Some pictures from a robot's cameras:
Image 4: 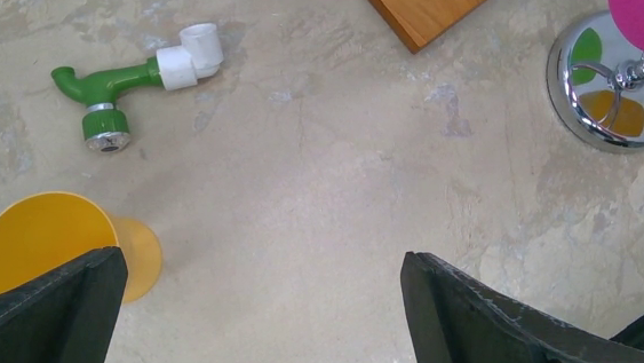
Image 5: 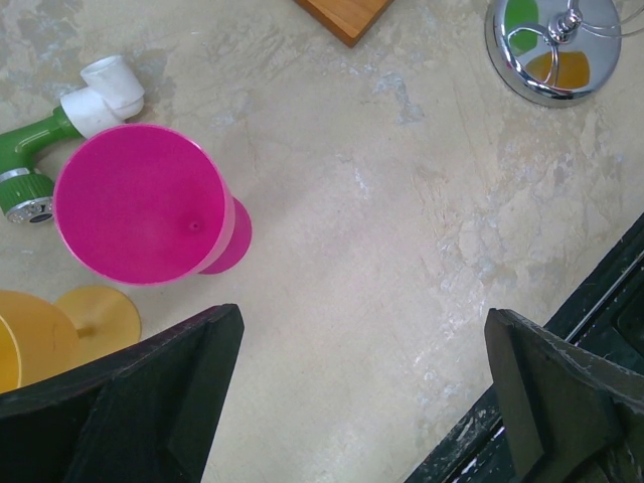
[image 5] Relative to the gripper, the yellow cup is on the left.
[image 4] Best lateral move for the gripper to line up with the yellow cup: left.
